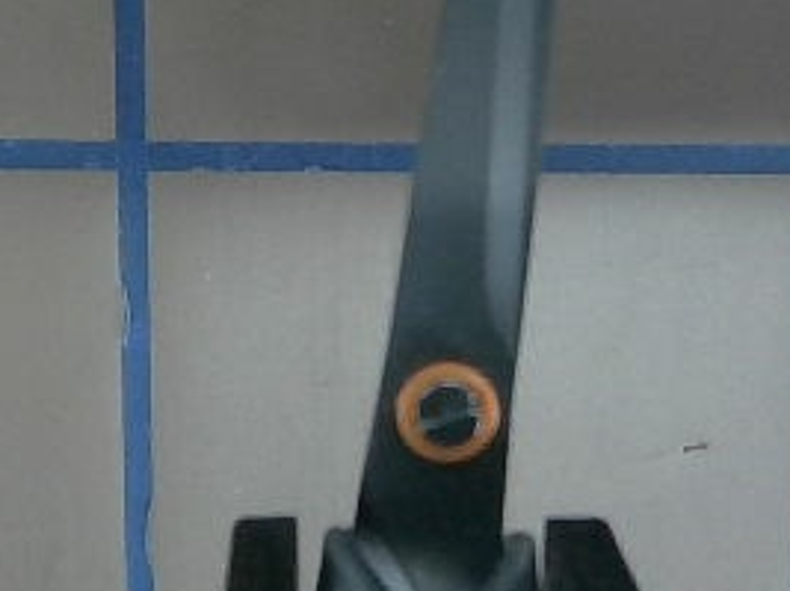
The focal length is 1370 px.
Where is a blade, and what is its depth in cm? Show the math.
Location: (439, 429)
Edge pixels: (429, 104), (541, 115)
Apparent span = √((541 − 429)² + (115 − 104)²) = 113 px
Real span ≈ 1.2 cm
Distance = focal length × real span ÷ apparent span = 1370 × 1.2 ÷ 113 = 14.5 cm
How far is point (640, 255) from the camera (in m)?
0.475
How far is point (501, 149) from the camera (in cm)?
14.9
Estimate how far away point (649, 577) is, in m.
0.496
